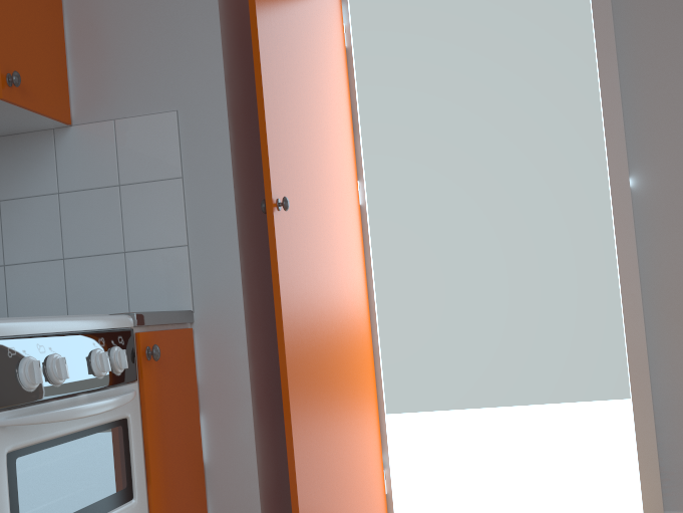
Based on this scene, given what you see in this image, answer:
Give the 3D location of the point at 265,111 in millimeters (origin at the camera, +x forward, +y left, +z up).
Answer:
(2382, 204, 385)

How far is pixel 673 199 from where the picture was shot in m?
3.04

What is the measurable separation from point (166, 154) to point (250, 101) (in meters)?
0.34

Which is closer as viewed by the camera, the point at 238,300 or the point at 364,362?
the point at 238,300

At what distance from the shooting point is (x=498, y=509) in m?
8.13

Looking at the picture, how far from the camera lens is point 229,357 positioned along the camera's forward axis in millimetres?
2383

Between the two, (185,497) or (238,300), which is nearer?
(185,497)

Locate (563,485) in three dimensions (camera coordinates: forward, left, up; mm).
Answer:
(8932, -2234, -2306)

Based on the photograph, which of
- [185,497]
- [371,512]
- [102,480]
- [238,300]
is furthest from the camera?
[371,512]

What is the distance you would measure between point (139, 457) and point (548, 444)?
10219 millimetres

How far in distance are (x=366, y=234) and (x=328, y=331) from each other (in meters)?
0.62

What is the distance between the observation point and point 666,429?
3010mm

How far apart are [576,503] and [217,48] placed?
6811 mm

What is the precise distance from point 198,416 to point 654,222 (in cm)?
169

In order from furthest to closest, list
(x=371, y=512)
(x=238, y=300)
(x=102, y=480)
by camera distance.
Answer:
(x=371, y=512) > (x=238, y=300) > (x=102, y=480)

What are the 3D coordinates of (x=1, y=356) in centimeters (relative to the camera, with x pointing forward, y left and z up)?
(151, 58, -17)

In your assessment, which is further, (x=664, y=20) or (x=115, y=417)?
(x=664, y=20)

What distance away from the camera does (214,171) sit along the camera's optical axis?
7.93 ft

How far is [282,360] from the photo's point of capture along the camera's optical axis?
234cm

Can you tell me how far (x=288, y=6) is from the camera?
2664 millimetres

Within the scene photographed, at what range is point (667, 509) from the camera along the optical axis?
300 cm

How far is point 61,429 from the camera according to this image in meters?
1.69

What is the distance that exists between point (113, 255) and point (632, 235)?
5.64 feet
